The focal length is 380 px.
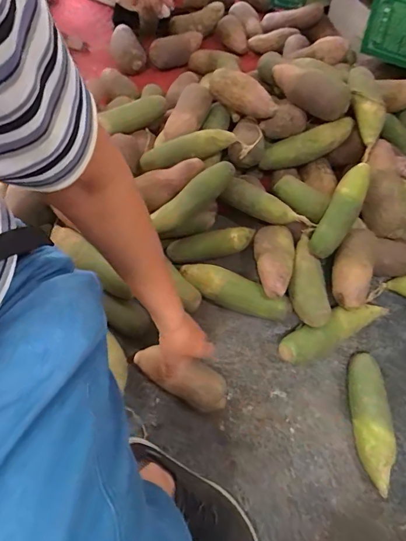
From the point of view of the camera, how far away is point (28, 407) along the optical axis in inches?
9.13

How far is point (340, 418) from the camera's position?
0.615 metres

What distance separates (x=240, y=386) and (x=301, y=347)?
12.5 cm

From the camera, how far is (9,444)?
211mm

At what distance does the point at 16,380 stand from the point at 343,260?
1.864 ft

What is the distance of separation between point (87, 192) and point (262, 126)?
21.82 inches

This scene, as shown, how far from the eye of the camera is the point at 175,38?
1057 mm

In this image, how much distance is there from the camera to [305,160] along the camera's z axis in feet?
2.645

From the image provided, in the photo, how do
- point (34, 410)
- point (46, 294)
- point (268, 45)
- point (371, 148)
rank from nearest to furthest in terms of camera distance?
1. point (34, 410)
2. point (46, 294)
3. point (371, 148)
4. point (268, 45)

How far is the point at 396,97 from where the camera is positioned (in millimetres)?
803

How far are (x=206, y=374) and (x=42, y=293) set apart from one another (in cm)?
33.8

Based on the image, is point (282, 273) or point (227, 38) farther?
point (227, 38)

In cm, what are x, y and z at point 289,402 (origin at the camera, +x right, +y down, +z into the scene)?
(14.3, 21.9, 62.7)

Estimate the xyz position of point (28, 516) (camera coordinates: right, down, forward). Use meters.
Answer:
(-0.085, 0.119, 0.184)

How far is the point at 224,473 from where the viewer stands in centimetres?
57.5

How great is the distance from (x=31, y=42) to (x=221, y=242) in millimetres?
571

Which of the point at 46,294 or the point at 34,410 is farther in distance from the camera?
the point at 46,294

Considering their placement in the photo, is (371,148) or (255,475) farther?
(371,148)

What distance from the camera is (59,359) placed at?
26.2cm

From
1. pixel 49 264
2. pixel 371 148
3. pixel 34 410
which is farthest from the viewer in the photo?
pixel 371 148

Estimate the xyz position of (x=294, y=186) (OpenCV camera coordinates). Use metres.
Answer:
(0.177, -0.162, 0.736)

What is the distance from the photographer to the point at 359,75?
29.95 inches

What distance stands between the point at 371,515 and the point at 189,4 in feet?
4.760
